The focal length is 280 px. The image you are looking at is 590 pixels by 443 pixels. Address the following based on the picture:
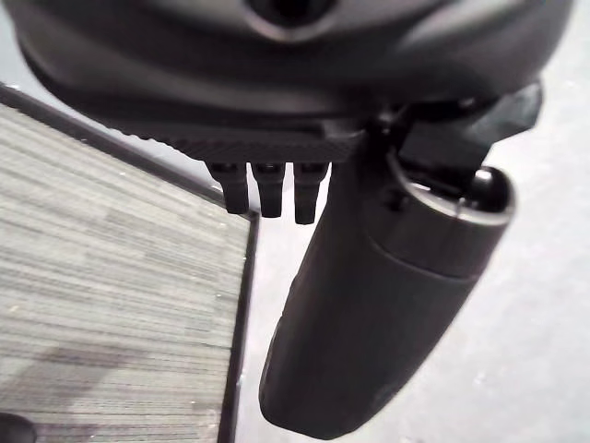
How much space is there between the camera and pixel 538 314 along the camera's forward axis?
0.304 meters

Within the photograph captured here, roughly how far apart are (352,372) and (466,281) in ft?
0.141

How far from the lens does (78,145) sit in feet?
2.111

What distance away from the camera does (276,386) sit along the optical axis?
11.2 centimetres

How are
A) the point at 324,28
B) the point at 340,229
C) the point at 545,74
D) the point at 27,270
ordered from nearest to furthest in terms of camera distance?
the point at 324,28 → the point at 340,229 → the point at 545,74 → the point at 27,270

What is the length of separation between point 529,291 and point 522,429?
144 millimetres

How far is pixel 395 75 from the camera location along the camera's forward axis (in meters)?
0.042

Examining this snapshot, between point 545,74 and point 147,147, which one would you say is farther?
point 147,147

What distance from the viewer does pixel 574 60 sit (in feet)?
1.182

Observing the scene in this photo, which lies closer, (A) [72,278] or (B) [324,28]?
(B) [324,28]

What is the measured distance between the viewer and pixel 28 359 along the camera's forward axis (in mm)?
457

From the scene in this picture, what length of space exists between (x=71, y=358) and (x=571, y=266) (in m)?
0.753

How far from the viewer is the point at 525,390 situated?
29.0 centimetres

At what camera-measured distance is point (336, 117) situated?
49 mm

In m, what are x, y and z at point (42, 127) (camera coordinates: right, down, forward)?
(-0.553, -0.226, 0.603)

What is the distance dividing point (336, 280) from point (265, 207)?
0.087 m

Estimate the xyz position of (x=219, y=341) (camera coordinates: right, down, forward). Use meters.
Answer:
(-0.196, 0.285, 0.718)

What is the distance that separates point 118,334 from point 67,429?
0.536 ft

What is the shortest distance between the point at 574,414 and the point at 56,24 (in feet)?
1.384

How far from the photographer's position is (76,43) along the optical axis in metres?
0.043

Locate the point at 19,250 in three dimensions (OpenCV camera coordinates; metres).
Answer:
(-0.500, 0.035, 0.500)

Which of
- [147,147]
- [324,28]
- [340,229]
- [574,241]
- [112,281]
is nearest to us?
[324,28]

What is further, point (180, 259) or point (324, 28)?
point (180, 259)
